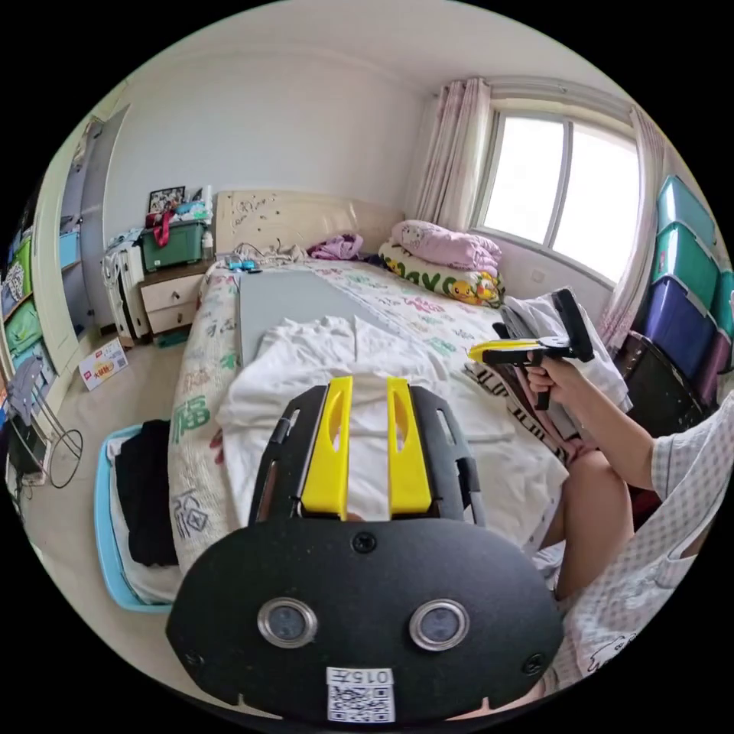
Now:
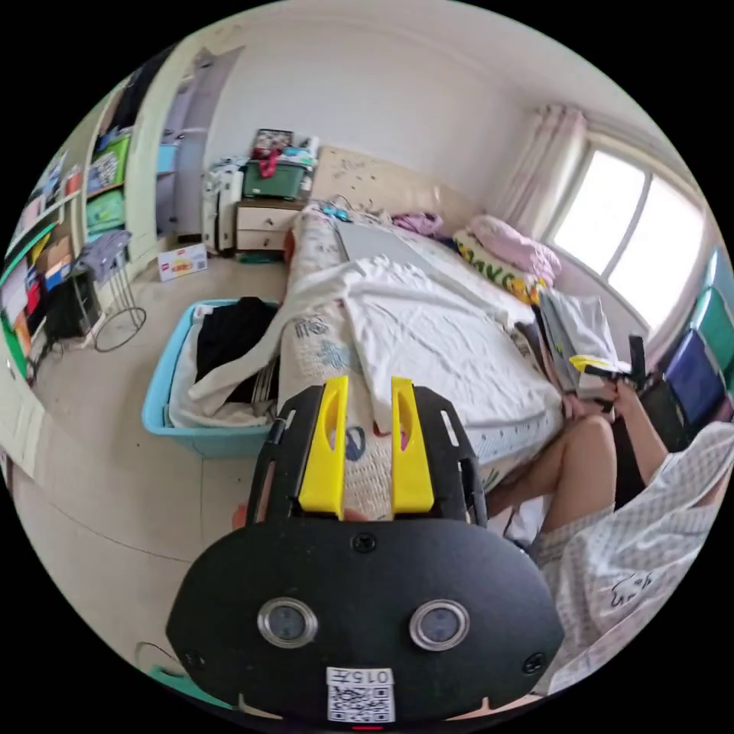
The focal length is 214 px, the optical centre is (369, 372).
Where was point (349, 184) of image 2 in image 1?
[253, 227]
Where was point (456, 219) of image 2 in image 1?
[376, 233]
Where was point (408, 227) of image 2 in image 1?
[327, 256]
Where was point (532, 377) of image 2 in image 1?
[521, 440]
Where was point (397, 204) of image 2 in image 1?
[311, 234]
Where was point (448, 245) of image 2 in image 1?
[375, 263]
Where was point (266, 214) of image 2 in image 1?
[170, 288]
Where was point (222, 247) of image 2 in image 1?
[138, 334]
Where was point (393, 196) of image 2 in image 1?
[304, 226]
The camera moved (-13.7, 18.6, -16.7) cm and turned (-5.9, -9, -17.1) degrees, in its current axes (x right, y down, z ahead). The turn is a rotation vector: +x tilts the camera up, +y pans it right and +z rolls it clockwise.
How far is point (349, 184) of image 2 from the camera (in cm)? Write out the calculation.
Same point in image 1: (253, 227)
Lens distortion: too large to triangulate
Depth by eye ≈ 153.2 cm
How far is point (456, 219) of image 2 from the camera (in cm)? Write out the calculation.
Same point in image 1: (376, 233)
Lens distortion: too large to triangulate
Depth by eye ≈ 200.5 cm
